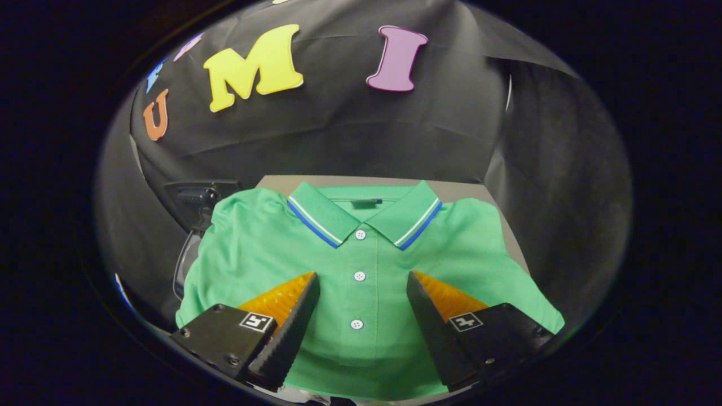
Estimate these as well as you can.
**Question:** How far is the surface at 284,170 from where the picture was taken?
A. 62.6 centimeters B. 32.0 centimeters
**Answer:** A.

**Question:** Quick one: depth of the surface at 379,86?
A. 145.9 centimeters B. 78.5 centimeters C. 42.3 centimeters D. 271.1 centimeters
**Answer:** C.

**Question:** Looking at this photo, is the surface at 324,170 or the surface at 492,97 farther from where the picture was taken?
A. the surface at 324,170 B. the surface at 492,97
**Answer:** A.

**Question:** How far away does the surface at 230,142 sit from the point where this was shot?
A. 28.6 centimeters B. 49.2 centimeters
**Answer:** B.

